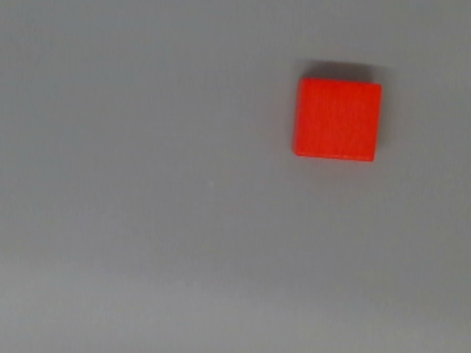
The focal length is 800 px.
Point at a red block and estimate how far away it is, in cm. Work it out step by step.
Pixel: (337, 114)
Opposite edges: (297, 116), (378, 123)
Span in pixels = sqrt((378 - 297)^2 + (123 - 116)^2) = 81 px
True span ≈ 4.5 cm
Depth = focal length * true span / span in pixels = 800 * 4.5 / 81 = 44.4 cm
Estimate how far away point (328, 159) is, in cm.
46.5
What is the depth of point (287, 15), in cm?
45.9
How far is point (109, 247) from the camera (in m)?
0.47
